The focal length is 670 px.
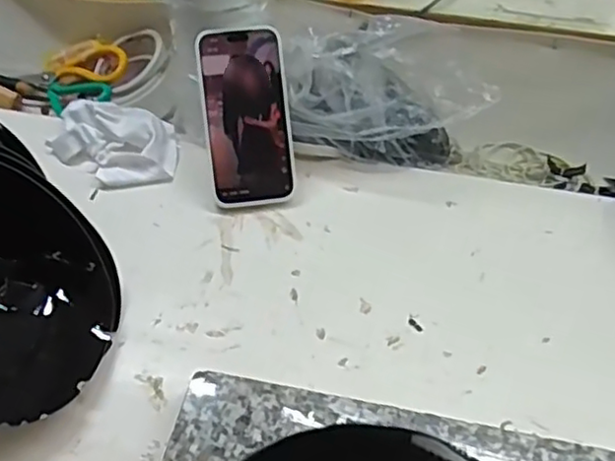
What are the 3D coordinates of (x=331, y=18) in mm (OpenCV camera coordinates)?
(25, -223, 716)

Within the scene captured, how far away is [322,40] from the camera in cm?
61.7

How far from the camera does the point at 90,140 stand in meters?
0.682

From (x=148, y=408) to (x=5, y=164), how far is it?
0.757ft

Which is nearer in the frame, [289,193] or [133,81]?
[289,193]

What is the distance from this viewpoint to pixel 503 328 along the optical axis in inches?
21.91

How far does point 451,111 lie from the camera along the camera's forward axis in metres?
0.670

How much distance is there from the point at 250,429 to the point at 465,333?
0.650ft

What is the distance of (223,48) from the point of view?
634 mm

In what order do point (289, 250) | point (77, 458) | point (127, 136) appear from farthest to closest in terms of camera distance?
point (127, 136) → point (289, 250) → point (77, 458)

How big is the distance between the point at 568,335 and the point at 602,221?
0.464 ft

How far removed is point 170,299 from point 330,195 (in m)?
0.192

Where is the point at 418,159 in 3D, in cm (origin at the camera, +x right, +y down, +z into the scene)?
(11.5, -7.5, 71.5)

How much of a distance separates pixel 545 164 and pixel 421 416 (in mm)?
372

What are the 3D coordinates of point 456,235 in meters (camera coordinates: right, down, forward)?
(0.136, 0.005, 0.626)

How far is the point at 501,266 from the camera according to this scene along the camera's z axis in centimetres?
60.2

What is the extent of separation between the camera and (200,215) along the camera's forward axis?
63.6cm

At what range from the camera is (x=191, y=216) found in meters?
0.635

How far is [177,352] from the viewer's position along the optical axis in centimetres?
53.2

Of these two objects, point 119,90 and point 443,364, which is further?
point 119,90

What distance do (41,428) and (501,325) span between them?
36.7cm

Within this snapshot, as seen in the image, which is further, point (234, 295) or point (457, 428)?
point (234, 295)

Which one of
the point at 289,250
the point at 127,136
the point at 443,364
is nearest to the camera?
the point at 443,364
